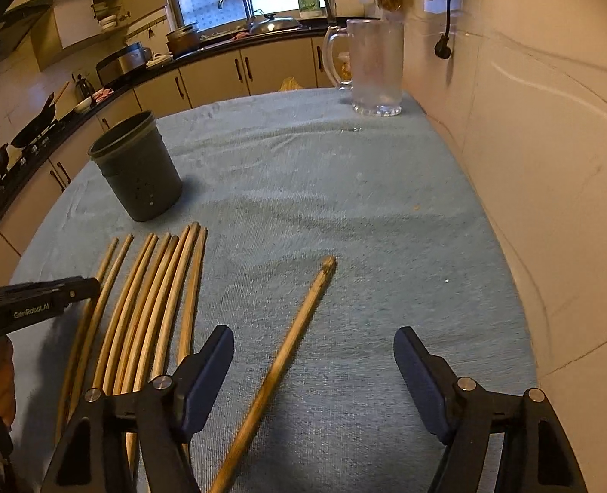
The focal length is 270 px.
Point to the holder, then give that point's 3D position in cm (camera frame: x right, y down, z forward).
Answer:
[136, 166], at (-16.2, -7.8, 21.0)

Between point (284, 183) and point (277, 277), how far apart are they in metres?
0.110

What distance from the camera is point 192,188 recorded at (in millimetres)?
280

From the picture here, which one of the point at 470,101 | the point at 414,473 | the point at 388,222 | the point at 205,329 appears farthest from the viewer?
the point at 470,101

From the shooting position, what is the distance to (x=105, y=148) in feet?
0.591

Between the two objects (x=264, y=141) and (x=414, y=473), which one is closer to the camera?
(x=414, y=473)

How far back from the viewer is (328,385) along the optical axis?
5.42 inches

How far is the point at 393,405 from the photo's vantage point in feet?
0.405

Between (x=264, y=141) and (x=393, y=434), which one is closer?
(x=393, y=434)

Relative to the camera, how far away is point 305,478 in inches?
4.03

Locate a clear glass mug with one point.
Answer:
(374, 70)

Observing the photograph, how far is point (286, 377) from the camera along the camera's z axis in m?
0.144

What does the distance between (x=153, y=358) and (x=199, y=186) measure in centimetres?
19.3

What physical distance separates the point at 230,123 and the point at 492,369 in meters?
0.452

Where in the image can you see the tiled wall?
[555, 156]

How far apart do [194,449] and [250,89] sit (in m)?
1.506

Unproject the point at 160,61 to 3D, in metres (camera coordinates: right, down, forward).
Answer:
(-0.869, -1.124, 1.125)

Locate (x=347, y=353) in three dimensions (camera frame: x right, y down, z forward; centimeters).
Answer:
(2.6, 6.5, 14.9)

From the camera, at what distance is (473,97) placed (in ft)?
1.181

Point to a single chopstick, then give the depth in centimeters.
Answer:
(284, 361), 14.9 centimeters

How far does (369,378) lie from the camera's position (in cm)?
13.7
